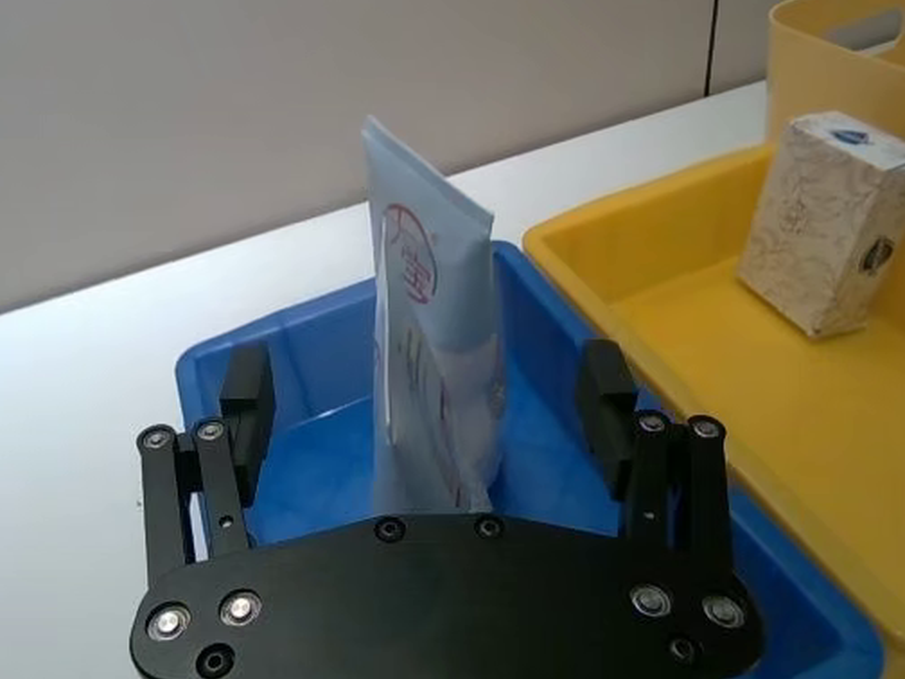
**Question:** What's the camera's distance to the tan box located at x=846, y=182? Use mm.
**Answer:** Somewhere near 325 millimeters.

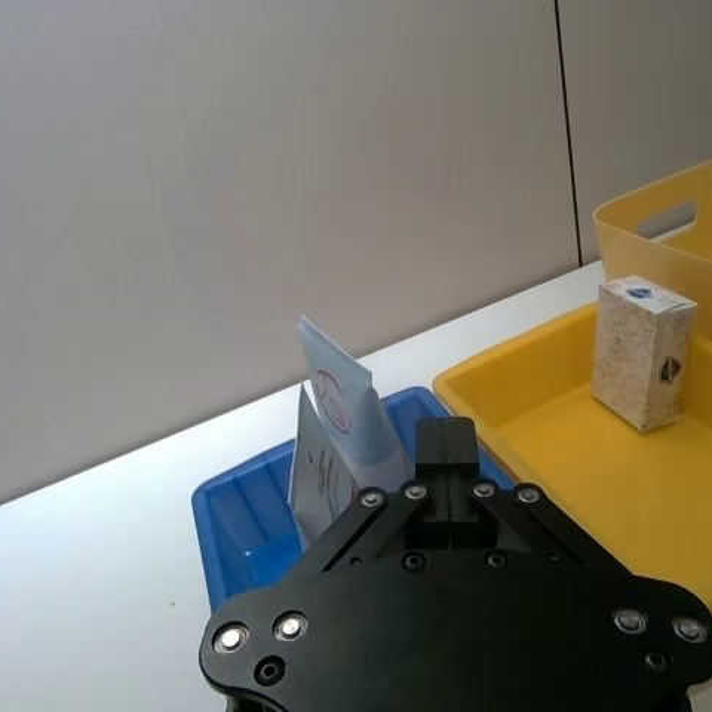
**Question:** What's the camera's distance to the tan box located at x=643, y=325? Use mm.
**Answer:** Somewhere near 396 millimeters.

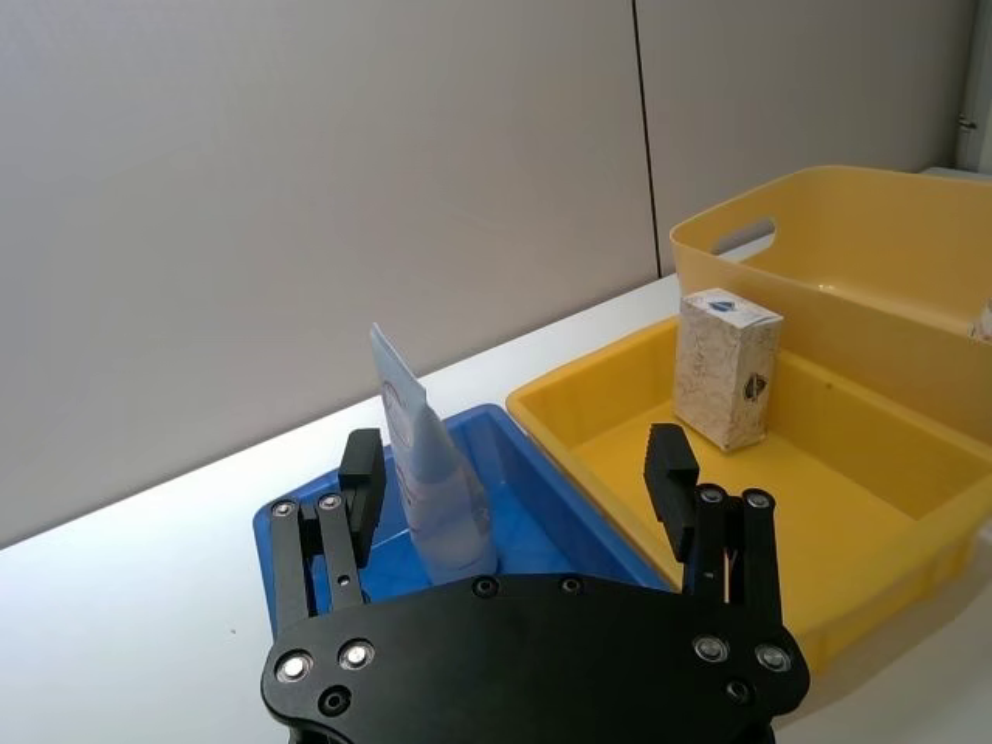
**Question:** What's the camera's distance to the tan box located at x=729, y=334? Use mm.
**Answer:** Somewhere near 391 millimeters.

